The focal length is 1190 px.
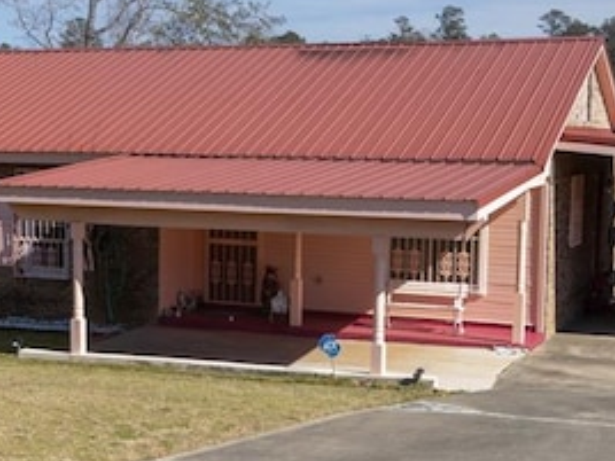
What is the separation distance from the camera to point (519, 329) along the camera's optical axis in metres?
17.1

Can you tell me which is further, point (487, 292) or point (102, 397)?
point (487, 292)

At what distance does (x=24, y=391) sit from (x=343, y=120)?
26.6ft

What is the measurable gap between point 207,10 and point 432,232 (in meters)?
36.9

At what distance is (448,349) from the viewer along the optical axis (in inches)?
669

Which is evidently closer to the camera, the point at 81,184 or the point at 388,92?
the point at 81,184

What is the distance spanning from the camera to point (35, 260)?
1973cm

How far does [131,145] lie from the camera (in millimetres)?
19490

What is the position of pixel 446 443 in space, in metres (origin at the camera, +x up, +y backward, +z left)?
(-1.92, -10.67, -1.25)

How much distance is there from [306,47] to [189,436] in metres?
13.4

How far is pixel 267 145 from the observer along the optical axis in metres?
18.9

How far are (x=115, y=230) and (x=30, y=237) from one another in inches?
64.7

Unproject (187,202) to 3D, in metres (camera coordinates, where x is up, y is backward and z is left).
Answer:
(0.36, -15.44, 1.58)

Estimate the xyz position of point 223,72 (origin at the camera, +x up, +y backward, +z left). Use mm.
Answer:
(2960, -22215, 1572)

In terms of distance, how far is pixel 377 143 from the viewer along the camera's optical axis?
18.3m

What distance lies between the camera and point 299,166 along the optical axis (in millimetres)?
17573

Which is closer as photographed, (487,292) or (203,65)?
(487,292)

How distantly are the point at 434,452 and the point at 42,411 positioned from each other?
3.96m

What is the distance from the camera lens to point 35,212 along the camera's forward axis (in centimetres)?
1665

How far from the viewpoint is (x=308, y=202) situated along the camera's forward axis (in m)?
14.7

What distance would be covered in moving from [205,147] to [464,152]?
432cm

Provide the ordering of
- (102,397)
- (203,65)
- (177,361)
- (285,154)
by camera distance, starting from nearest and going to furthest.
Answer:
1. (102,397)
2. (177,361)
3. (285,154)
4. (203,65)

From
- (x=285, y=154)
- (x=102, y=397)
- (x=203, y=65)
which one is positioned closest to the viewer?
(x=102, y=397)
